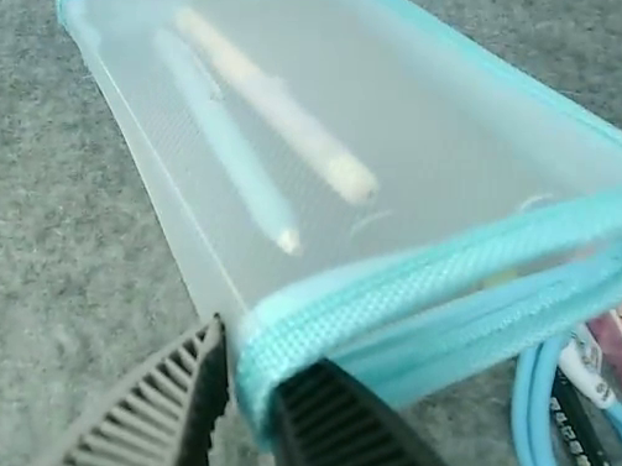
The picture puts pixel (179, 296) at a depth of 19.8 cm.
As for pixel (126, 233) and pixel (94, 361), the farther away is pixel (126, 233).
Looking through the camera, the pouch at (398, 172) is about 20.9 cm away.
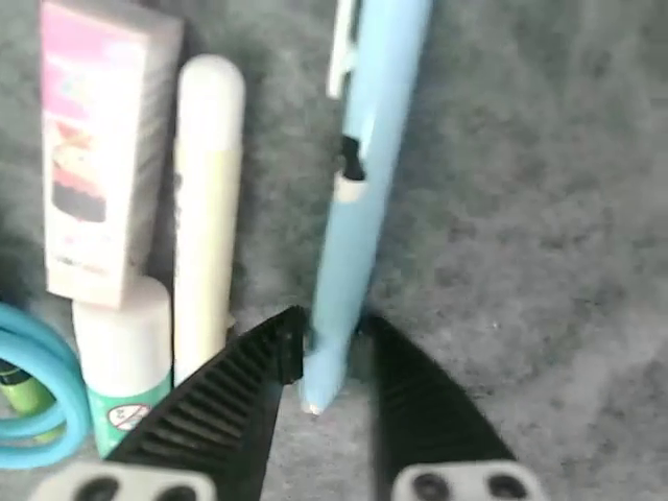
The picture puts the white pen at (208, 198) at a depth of 9.5 cm.
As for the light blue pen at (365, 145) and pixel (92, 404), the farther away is pixel (92, 404).
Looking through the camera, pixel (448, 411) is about 9.4 cm away.
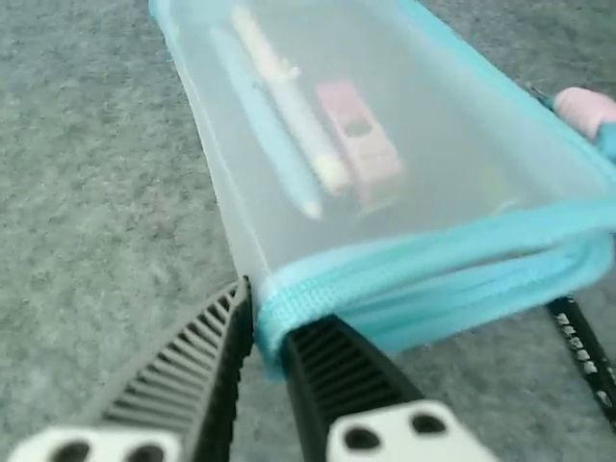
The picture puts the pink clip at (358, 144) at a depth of 19.2 cm.
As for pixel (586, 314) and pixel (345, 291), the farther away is pixel (586, 314).
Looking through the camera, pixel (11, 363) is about 18.1 cm away.
